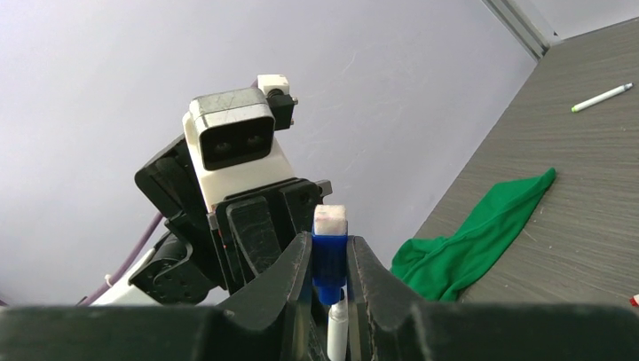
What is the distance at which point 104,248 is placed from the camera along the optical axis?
0.671m

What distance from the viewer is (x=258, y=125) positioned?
218 millimetres

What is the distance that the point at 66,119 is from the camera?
64.3 centimetres

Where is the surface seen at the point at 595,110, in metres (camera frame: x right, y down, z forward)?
(0.406, -0.103, 0.546)

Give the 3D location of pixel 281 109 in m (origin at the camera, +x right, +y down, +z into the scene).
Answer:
(-0.021, -0.040, 0.223)

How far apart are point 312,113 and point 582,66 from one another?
1.564 feet

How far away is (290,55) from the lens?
2.348ft

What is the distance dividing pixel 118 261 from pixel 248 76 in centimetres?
39.8

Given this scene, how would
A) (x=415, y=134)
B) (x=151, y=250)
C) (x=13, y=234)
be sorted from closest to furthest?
(x=151, y=250)
(x=13, y=234)
(x=415, y=134)

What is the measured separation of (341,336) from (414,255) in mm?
459

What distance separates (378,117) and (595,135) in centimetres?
37.0

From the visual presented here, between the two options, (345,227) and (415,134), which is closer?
(345,227)

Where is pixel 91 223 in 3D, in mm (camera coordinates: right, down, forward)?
(-387, 74, 663)

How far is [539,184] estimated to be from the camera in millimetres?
523

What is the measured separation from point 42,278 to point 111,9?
0.461 m

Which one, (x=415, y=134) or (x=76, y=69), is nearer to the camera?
(x=76, y=69)

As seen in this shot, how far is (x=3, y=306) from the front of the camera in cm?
64.0

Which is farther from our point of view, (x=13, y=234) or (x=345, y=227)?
(x=13, y=234)

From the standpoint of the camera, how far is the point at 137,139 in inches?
26.36

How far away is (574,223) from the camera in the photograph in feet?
1.488

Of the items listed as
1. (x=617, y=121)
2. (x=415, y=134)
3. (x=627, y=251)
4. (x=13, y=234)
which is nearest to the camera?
(x=627, y=251)

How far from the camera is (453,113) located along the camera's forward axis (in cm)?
80.2

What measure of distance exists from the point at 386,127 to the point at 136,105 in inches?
17.96
